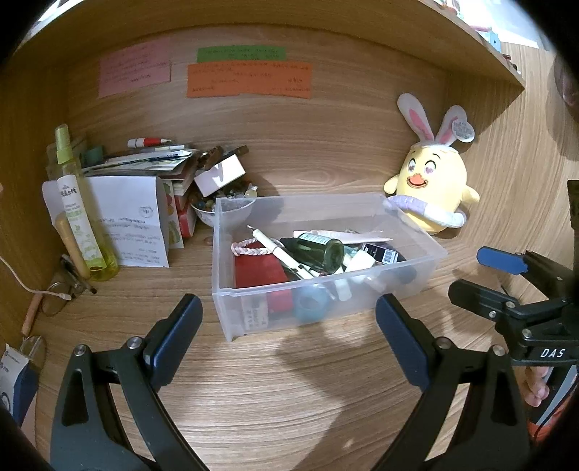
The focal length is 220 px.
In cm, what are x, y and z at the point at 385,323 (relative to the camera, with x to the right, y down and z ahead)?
(4.8, 4.4, 9.6)

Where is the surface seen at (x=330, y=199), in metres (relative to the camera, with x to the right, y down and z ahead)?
(0.061, -0.050, 0.317)

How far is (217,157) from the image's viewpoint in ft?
0.96

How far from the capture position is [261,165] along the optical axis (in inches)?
14.99

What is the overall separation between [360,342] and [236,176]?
0.27 meters

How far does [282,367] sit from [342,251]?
151 mm

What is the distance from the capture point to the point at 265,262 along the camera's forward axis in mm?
265

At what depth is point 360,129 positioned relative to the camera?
37.6cm

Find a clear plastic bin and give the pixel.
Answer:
(427, 250)

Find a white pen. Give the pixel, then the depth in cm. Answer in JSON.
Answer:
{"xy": [279, 254], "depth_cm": 26.6}

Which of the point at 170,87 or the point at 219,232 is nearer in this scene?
the point at 219,232

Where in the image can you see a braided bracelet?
(250,248)

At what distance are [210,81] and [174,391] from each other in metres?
0.41

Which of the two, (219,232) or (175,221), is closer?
(219,232)

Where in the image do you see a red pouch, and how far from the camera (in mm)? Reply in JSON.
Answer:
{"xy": [257, 270], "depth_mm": 250}

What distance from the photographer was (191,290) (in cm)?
24.8

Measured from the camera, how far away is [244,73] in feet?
0.93

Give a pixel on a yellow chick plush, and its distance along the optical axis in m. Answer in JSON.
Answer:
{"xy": [431, 188], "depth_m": 0.321}

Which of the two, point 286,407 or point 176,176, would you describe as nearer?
point 286,407

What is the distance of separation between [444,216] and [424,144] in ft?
0.47

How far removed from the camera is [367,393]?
0.16m

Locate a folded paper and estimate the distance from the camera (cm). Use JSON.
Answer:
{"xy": [134, 221], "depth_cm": 23.0}

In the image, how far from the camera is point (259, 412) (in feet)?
0.46
